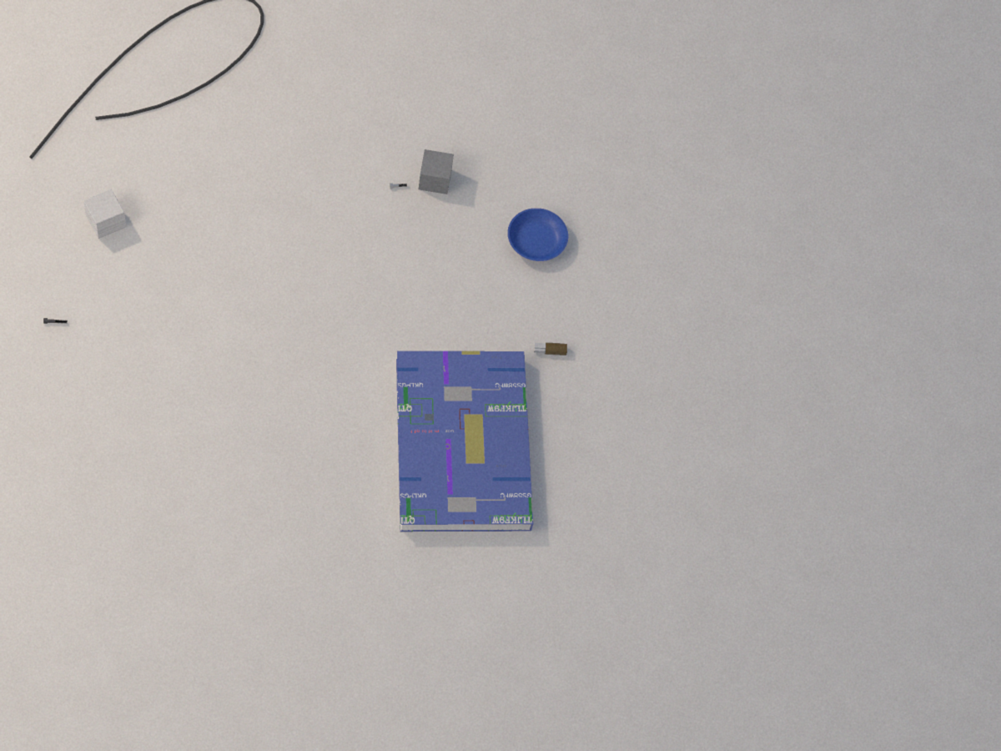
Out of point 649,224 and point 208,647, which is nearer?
point 208,647

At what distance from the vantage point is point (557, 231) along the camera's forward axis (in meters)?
2.991

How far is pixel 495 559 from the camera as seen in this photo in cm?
277.5

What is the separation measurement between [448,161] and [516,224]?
12.8cm

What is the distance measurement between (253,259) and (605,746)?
81.2 cm

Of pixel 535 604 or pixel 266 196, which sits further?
pixel 266 196

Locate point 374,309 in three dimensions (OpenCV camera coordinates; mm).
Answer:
(-170, -89, 2919)

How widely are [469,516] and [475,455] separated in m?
0.087

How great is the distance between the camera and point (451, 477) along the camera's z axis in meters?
2.794

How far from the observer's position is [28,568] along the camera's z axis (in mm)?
2712

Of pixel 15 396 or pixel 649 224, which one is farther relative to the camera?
pixel 649 224

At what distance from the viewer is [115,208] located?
9.530 feet

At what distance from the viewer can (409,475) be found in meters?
2.790

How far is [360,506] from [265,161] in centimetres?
53.3

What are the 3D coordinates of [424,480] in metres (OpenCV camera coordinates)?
(-0.098, 0.135, 2.788)

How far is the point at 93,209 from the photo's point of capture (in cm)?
290.1

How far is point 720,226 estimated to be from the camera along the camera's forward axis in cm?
302.7

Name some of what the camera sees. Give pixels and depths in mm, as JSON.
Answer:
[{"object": "book", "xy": [463, 441], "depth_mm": 2818}, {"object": "cube", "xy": [104, 214], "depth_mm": 2899}]
